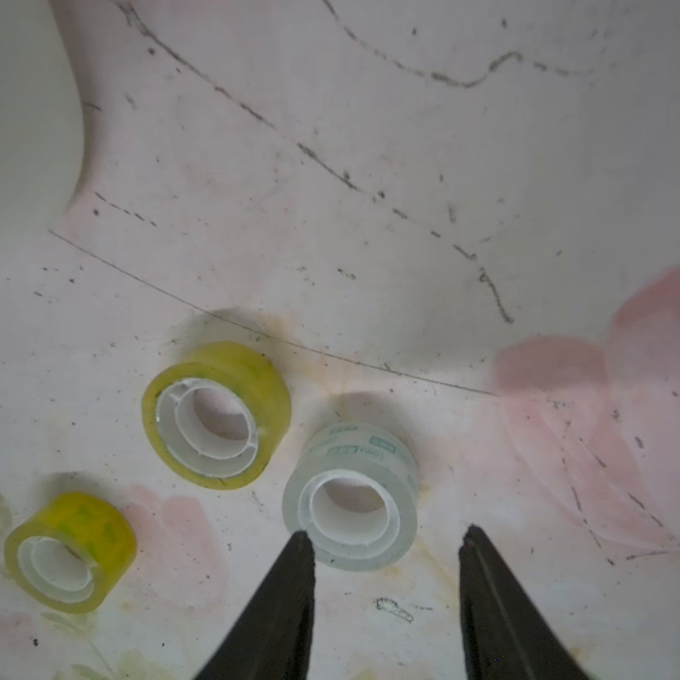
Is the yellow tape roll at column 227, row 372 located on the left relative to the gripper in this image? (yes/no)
yes
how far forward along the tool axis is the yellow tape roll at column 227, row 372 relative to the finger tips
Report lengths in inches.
1.6
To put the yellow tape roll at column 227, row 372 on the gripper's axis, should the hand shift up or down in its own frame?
up
